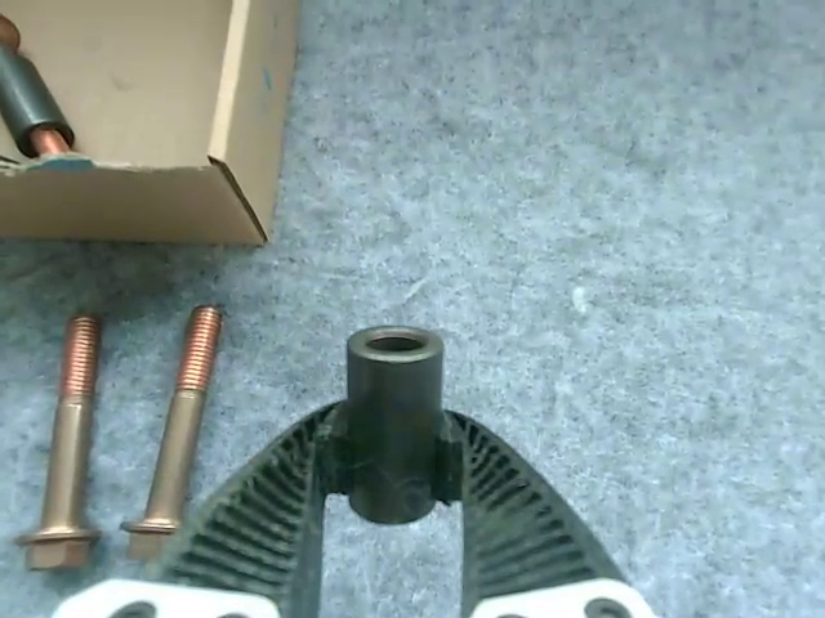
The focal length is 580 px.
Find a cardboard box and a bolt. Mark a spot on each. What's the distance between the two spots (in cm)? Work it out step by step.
Cardboard box: pixel (170, 89), depth ≈ 21.8 cm
Bolt: pixel (173, 469), depth ≈ 16.9 cm
Gap across the image ≈ 13.1 cm
Depth gap = 21.8 - 16.9 = 4.9 cm
Total distance = √(gap across the image² + depth gap²) = √(13.1² + 4.9²) = 14.0 cm
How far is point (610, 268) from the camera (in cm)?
20.0
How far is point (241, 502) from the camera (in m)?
0.09
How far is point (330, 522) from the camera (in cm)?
17.3
